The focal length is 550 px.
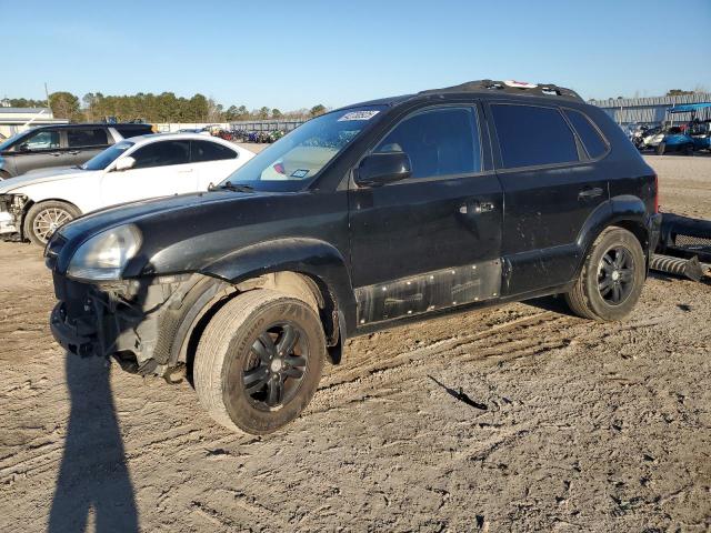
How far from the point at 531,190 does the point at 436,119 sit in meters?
0.90

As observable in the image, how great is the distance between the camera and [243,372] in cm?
302

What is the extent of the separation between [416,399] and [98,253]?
204 centimetres

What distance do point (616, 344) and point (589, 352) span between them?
0.99 feet

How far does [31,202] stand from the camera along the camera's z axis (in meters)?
8.17

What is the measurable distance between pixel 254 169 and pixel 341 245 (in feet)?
3.84

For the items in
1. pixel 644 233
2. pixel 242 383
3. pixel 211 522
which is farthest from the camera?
pixel 644 233

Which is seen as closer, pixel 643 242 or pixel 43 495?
pixel 43 495

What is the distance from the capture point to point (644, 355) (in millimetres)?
4098

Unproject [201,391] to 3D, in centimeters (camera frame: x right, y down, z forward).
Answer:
(-82, 67, 297)

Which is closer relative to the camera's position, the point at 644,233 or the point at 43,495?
the point at 43,495

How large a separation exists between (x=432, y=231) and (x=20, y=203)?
7015 mm

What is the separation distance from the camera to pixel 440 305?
3.77 m

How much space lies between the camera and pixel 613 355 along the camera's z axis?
13.5ft

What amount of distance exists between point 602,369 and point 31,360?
13.9 ft

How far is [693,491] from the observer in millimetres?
2561

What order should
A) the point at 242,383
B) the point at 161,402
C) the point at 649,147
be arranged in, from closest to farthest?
the point at 242,383 < the point at 161,402 < the point at 649,147

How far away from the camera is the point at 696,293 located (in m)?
5.62

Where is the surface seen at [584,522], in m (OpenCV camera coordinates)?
(0.98, 1.09, 2.37)

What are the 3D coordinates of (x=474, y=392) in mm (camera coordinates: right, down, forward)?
(771, 814, 3580)

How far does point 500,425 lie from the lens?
3.17 m

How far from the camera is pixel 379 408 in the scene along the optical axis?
343 centimetres

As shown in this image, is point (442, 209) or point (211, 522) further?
point (442, 209)
